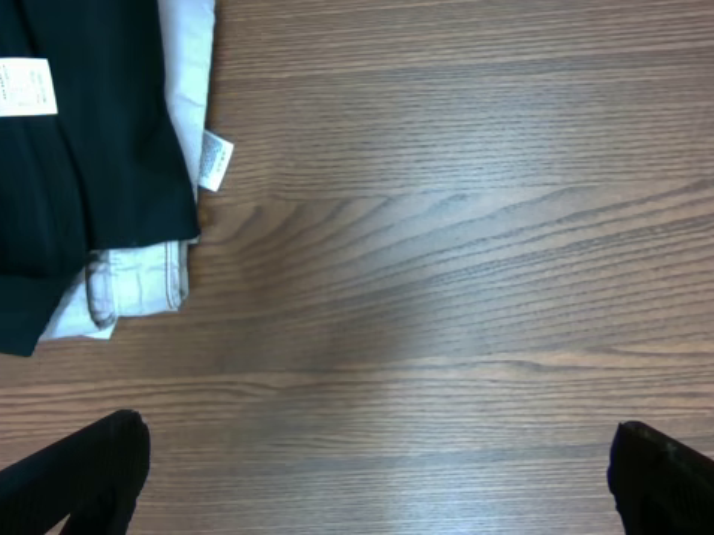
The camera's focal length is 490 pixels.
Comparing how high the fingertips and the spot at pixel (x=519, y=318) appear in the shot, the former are lower.
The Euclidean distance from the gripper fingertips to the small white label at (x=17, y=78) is 25 cm.
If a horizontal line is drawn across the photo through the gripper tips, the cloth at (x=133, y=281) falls above it.
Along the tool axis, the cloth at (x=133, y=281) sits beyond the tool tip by 18 cm.
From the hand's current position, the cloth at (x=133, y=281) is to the left.
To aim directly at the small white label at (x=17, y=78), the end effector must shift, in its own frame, up.
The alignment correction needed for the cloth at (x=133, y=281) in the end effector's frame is 15 cm left and 6 cm down.
